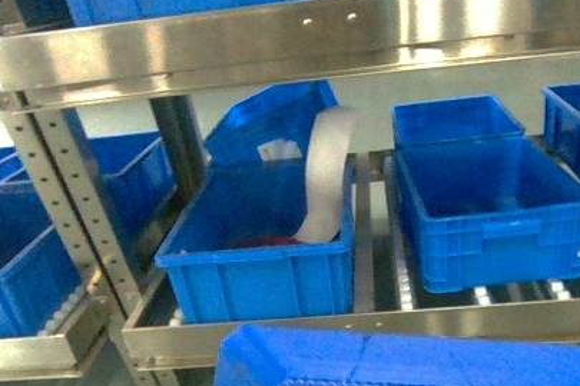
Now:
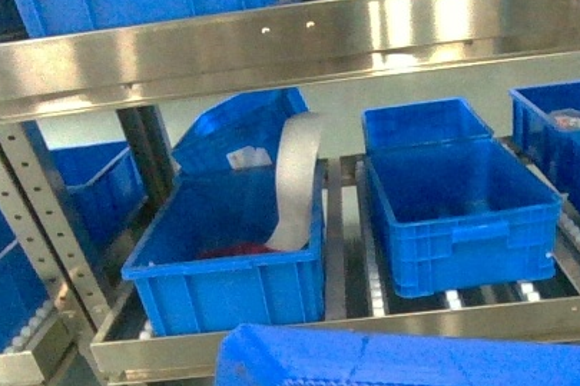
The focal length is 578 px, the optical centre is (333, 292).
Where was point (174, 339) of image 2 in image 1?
[202, 327]
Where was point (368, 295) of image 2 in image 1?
[396, 289]
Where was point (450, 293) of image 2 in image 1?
[479, 290]
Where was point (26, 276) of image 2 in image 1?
[61, 261]
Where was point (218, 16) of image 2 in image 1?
[259, 7]
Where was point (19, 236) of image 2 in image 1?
[55, 222]
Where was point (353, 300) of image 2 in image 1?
[381, 294]
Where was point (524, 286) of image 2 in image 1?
[554, 285]
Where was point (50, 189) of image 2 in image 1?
[88, 176]
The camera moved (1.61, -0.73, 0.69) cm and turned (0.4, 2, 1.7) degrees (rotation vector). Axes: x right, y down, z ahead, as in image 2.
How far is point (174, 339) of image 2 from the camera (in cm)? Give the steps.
Same point in image 1: (202, 327)
Lens distortion: small
With the camera's turn undone = (202, 327) rotated by (-0.4, -2, -1.7) degrees = (182, 336)
Parallax in x = 182 − 174 = 8 px, too small to triangulate
Depth by eye ≈ 109.5 cm
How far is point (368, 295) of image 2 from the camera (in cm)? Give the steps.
Same point in image 1: (396, 289)
Lens distortion: small
With the camera's turn undone = (396, 289) rotated by (-0.4, -2, -1.7) degrees = (376, 291)
Parallax in x = 376 − 368 = 8 px, too small to triangulate
Depth by eye ≈ 121.7 cm
